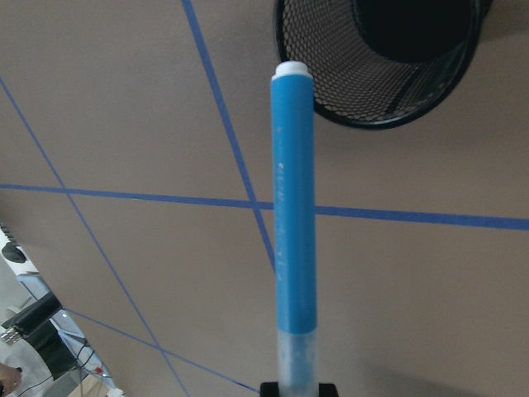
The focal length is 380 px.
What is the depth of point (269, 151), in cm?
36.5
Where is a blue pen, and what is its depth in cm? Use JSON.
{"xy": [293, 86], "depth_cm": 12.3}
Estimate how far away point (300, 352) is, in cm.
13.2
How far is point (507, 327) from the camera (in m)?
0.33
